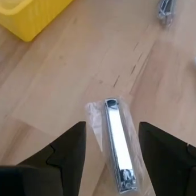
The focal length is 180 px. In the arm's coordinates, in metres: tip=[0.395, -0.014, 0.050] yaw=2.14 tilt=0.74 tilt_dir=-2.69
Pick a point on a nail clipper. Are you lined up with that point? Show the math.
Nail clipper: pixel (117, 146)
Going straight down, the gripper lands at: (101, 144)
Gap right in the image ≈ 0.012 m
Gap up in the image ≈ -0.003 m
Image right, in the arm's axes = (cos(yaw), sin(yaw)) = (cos(2.14), sin(2.14)) = (-0.539, 0.842)
Image up, in the arm's axes = (-sin(yaw), cos(yaw)) = (-0.842, -0.539)
Move = gap right × image right + gap up × image up = 0.012 × (-0.539, 0.842) + (-0.003) × (-0.842, -0.539) = (-0.004, 0.012) m
Goal = tip + move = (0.395, -0.014) + (-0.004, 0.012) = (0.391, -0.002) m
Distance to move = √((-0.004)² + 0.012²) = 0.013 m
Lined up (within 0.02 m)? 0.013 < 0.02, so yes
